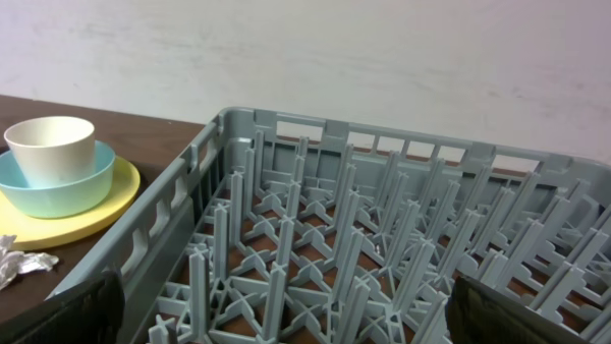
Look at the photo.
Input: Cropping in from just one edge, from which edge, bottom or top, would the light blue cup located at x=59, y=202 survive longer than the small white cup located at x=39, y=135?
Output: top
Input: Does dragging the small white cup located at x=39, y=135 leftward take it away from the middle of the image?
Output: yes
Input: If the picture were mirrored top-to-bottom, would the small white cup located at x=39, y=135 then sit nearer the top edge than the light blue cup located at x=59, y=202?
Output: no
